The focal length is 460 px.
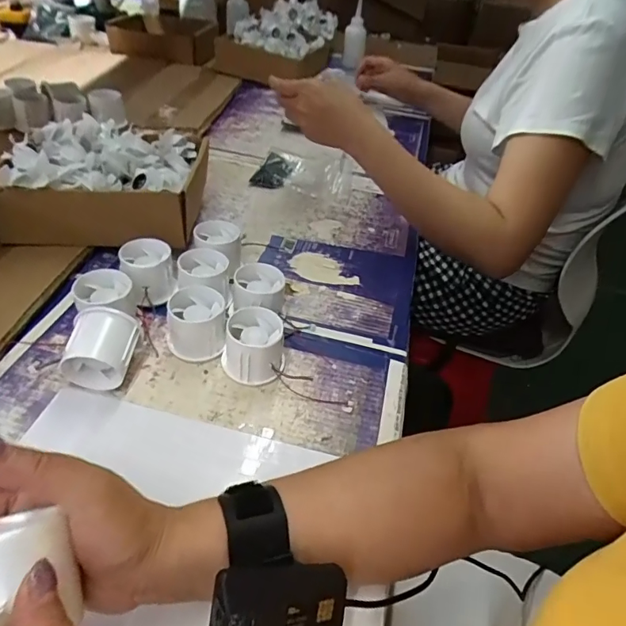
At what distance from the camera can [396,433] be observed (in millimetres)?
410

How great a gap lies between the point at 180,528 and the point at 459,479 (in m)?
0.178

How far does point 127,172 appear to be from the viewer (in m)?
0.550

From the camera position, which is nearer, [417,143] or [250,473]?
[250,473]

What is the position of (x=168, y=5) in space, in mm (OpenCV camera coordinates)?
(-405, -863, 1302)

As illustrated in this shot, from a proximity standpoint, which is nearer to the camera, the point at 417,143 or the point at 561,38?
the point at 561,38

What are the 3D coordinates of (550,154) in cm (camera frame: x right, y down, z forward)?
(27.8, -18.6, 54.3)

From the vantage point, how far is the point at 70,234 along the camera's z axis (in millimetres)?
503

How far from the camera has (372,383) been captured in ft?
1.456

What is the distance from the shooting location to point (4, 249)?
20.32 inches

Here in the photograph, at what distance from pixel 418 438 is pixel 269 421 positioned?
0.133m

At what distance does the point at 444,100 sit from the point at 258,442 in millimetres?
816

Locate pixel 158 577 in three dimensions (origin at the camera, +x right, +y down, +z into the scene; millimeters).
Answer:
(-81, 139, 245)

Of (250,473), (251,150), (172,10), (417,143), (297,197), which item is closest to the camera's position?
(250,473)

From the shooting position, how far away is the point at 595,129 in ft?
1.776

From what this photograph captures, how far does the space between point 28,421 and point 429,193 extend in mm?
476

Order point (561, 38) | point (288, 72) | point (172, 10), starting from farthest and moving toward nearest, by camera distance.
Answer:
point (172, 10)
point (288, 72)
point (561, 38)

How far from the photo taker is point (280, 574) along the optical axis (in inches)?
9.67

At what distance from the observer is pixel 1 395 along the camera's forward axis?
1.282ft

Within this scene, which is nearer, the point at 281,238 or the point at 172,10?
the point at 281,238

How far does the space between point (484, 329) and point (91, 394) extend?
662mm

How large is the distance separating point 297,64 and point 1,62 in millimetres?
665

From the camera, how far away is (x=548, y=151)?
542 millimetres
